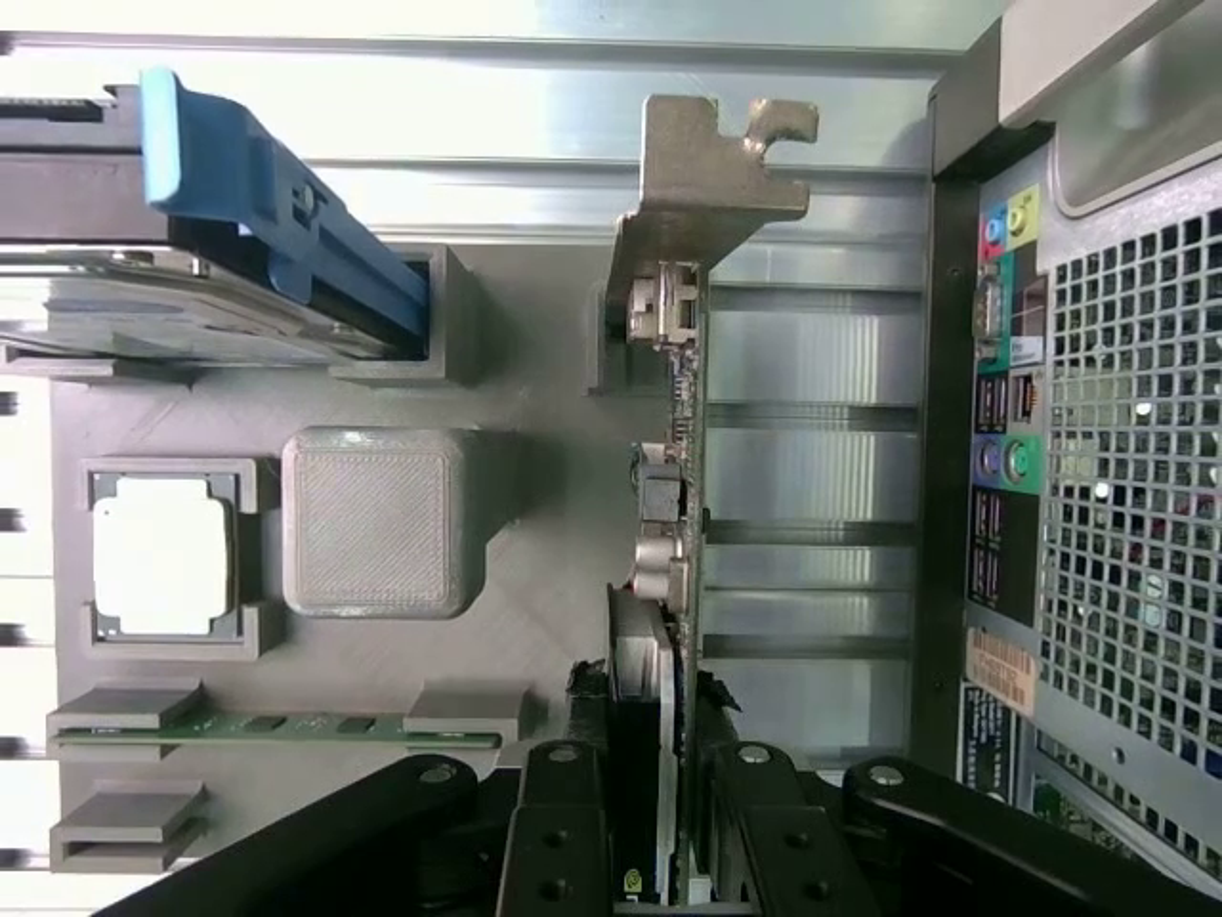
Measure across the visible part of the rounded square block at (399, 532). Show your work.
Physical size ≈ 2.8 cm
Edges: (398, 617), (401, 428)
Size in pixels = sqrt((401 - 398)^2 + (617 - 428)^2) = 189 px
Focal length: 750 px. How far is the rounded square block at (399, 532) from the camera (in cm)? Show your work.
Distance from the camera = focal length * physical size / size in pixels = 750 * 2.8 / 189 = 11.1 cm
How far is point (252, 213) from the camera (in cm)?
10.3
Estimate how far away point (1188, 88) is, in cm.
16.8
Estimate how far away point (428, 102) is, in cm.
25.2
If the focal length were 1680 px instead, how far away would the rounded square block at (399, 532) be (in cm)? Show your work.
Distance from the camera = focal length * physical size / size in pixels = 1680 * 2.8 / 189 = 24.9 cm
